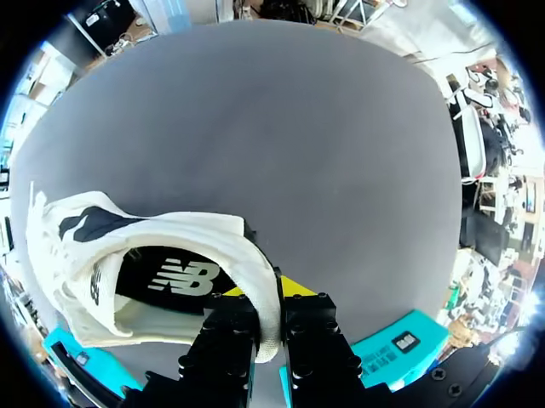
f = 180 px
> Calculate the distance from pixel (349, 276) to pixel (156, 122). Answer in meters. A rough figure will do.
0.35
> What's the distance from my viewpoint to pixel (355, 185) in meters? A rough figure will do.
0.23
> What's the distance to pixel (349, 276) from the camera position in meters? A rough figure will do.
0.24
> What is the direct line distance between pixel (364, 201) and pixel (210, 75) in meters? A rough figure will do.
0.28
